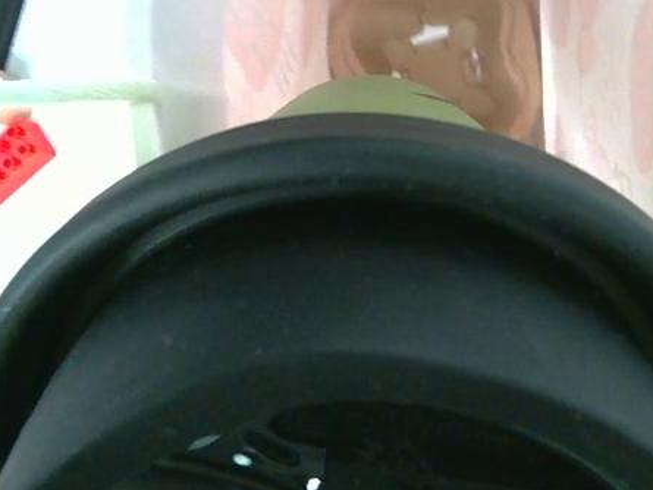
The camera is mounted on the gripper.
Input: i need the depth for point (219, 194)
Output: 6.1 cm
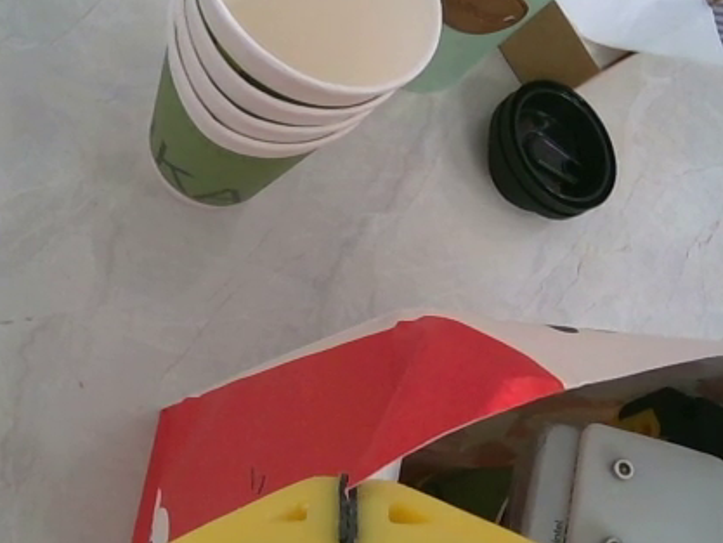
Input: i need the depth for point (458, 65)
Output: 40.8 cm
